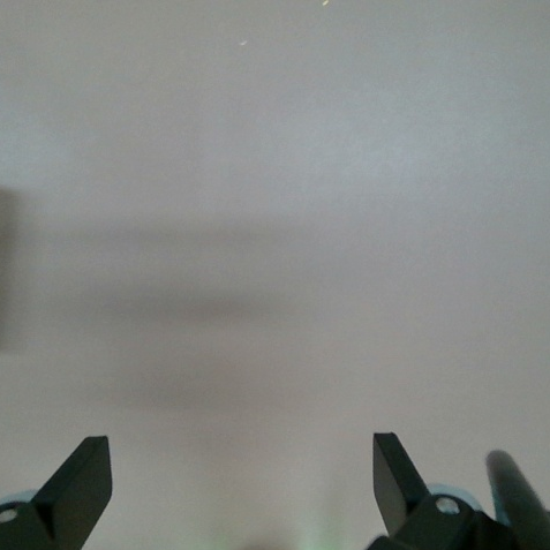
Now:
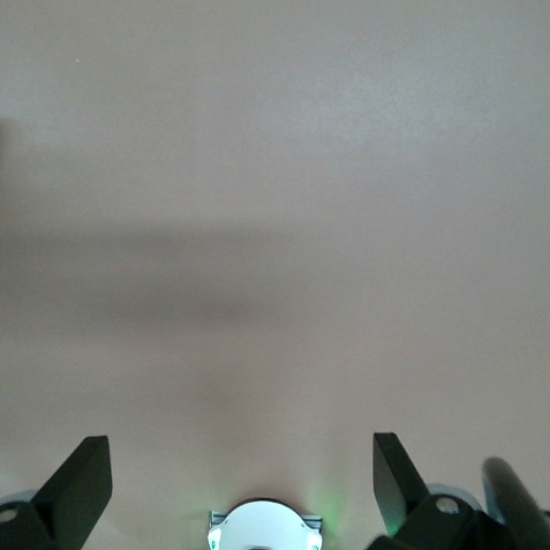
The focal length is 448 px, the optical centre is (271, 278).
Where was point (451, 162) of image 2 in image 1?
[442, 240]
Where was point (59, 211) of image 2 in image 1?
[68, 277]
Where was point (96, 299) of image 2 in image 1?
[100, 360]
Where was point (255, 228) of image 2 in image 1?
[255, 298]
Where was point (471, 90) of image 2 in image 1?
[460, 175]
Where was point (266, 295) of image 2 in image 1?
[265, 360]
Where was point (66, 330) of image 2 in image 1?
[70, 389]
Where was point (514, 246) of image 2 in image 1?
[502, 319]
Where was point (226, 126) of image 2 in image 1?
[230, 202]
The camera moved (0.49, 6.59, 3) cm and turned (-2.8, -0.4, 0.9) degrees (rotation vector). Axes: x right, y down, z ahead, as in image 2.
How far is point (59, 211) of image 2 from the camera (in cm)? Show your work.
Match in image 1: (68, 277)
Lens distortion: small
With the camera's turn undone = (68, 277) rotated by (2.8, 0.4, -0.9) degrees = (71, 258)
Disparity in y = 258 - 211 = 47 px
Pixels from centre = 258 - 278 = -20 px
Depth = (focal length * move down - pixels from centre * move ahead) / disparity = (448 * 6.59 - (-20) * 3) / 47 = (2952.32 - (-60)) / 47 = 3012.32 / 47 = 64.1 cm
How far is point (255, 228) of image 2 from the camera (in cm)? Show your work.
Match in image 1: (255, 298)
Lens distortion: small
With the camera's turn undone = (255, 298) rotated by (2.8, 0.4, -0.9) degrees = (258, 276)
Disparity in y = 276 - 228 = 48 px
Pixels from centre = 276 - 278 = -2 px
Depth = (focal length * move down - pixels from centre * move ahead) / disparity = (448 * 6.59 - (-2) * 3) / 48 = (2952.32 - (-6)) / 48 = 2958.32 / 48 = 61.6 cm
